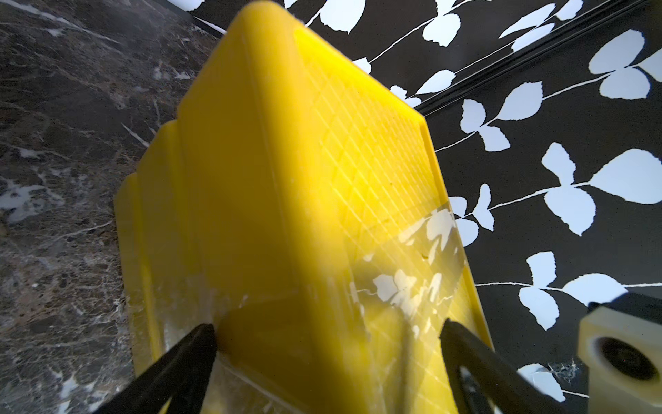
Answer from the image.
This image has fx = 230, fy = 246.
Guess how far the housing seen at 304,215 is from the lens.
The camera is 6.6 cm from the housing seen at 304,215.

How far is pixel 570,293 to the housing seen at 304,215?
approx 75.7 cm

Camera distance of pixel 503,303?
It's about 60.5 cm away.

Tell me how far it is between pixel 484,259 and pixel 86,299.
Best guess: 77.4 cm.

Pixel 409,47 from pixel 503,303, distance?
The distance is about 63.9 cm.

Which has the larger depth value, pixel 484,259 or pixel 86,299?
Pixel 484,259 is the farther one.

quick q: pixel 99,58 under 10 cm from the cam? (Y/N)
N

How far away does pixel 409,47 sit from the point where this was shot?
It's roughly 49.8 cm from the lens.

